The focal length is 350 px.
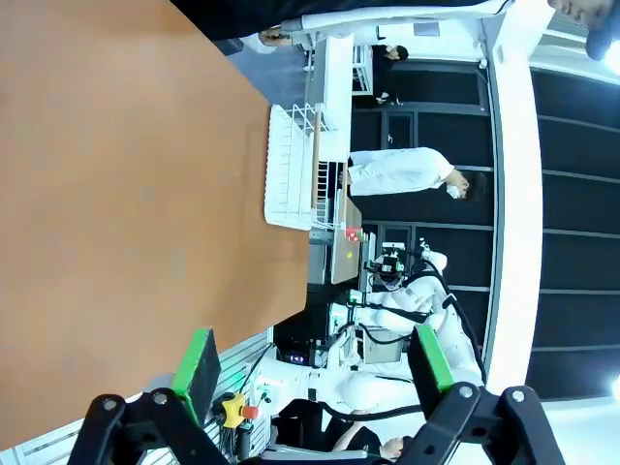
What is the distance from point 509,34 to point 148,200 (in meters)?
4.79

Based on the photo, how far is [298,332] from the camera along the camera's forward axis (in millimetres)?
2175

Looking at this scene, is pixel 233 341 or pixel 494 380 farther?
pixel 494 380

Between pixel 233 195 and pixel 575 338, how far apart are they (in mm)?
5191

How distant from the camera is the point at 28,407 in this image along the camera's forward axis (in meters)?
0.25

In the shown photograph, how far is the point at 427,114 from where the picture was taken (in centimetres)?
494.8

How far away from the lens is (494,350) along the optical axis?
417.9cm

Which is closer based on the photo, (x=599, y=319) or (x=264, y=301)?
(x=264, y=301)

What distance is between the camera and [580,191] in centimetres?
382.5

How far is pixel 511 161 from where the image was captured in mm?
4174

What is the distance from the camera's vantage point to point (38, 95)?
0.26 meters

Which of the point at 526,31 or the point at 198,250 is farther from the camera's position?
the point at 526,31

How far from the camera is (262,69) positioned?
109.77 inches

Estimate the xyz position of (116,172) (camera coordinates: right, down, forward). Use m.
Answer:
(-0.242, -0.082, 0.392)

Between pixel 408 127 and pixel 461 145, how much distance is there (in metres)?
0.87

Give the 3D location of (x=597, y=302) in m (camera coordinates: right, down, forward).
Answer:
(4.044, 0.912, 3.697)

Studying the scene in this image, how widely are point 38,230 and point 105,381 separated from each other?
0.21 meters

